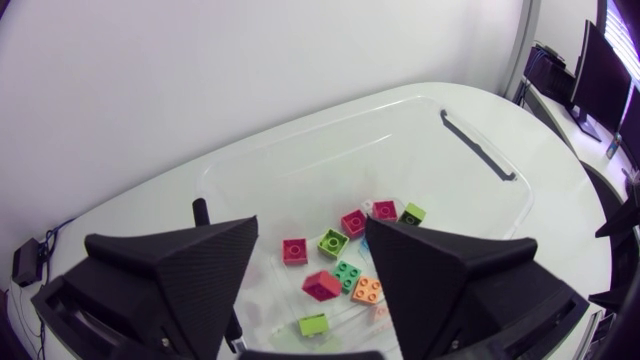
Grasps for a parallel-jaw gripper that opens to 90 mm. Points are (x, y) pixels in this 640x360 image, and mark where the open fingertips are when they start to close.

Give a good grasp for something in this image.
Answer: [[310, 308], [319, 341]]

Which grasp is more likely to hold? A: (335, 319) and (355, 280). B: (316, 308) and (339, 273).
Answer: B

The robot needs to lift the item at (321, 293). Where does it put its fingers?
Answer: [[310, 306], [334, 270]]

